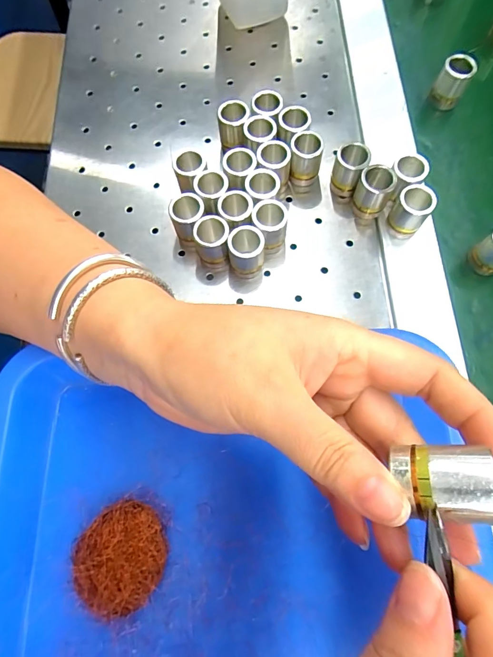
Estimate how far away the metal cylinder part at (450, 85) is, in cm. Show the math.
Edge pixels: (468, 54), (435, 107)
Physical span ≈ 4.8 cm
Apparent span = √((468 - 435)² + (107 - 54)²) = 62 px
Focal length ≈ 380 px
Depth = focal length · physical span / apparent span = 380 · 4.8 / 62 = 29.4 cm
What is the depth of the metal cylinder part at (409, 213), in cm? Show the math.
Edge pixels: (429, 187), (393, 231)
Physical span ≈ 3.9 cm
Apparent span = √((429 - 393)² + (231 - 187)²) = 57 px
Depth = focal length · physical span / apparent span = 380 · 3.9 / 57 = 26.0 cm
